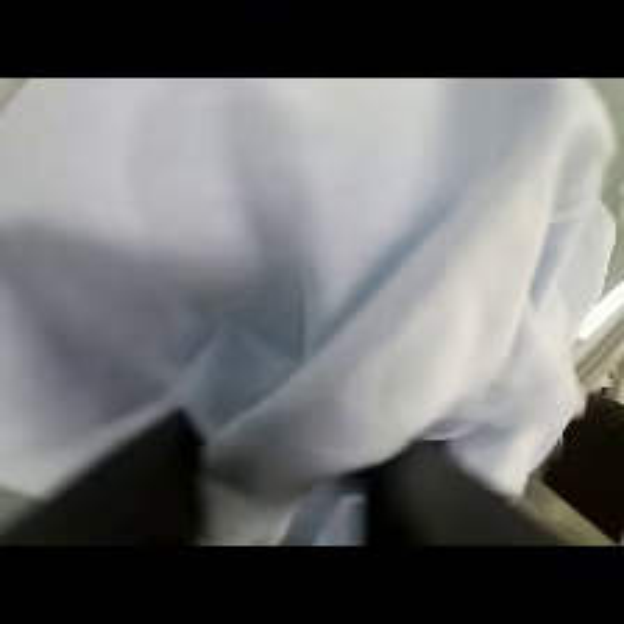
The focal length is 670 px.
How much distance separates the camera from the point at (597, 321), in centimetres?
57.7 centimetres

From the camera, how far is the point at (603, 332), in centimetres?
59.0 centimetres

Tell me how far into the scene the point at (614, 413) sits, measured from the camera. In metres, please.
0.531 metres

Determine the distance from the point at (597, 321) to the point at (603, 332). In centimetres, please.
2.0 centimetres

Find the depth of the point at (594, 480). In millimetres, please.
511 millimetres

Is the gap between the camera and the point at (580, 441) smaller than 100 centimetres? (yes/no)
yes

